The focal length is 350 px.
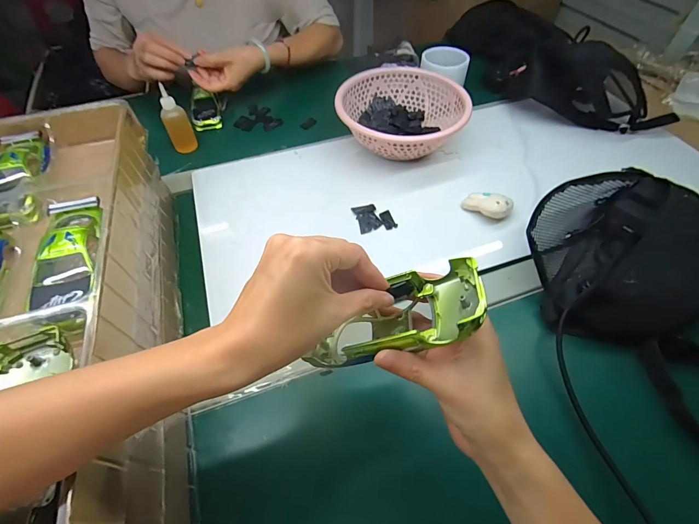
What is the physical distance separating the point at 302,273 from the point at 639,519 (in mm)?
336

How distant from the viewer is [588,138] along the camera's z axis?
59.8 cm

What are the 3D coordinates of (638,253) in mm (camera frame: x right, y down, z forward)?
(317, -9, 382)

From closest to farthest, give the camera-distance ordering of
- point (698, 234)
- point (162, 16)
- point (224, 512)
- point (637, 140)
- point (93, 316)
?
1. point (93, 316)
2. point (224, 512)
3. point (698, 234)
4. point (637, 140)
5. point (162, 16)

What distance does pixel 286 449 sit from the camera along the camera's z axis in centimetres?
35.9

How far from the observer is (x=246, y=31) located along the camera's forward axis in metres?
0.70

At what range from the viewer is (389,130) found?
594mm

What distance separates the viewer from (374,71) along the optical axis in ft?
1.97

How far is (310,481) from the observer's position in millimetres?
352

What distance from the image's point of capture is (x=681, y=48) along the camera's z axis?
70.6cm

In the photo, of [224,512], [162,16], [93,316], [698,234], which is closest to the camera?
[93,316]

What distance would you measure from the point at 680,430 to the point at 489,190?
34.8 cm

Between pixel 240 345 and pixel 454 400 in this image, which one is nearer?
pixel 240 345

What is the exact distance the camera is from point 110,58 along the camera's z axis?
69.7cm

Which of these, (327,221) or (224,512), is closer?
(224,512)

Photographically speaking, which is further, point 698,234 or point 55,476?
point 698,234

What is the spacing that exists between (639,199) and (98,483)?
0.60 metres

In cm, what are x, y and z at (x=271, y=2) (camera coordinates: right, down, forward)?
(-15.5, -51.4, 69.1)

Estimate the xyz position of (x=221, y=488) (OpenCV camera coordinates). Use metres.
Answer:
(-0.120, 0.213, 0.326)

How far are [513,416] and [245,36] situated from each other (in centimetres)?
79.1

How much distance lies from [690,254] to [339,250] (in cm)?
38.9

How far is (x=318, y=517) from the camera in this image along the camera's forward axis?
34.0cm

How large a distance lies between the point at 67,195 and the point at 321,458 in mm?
363
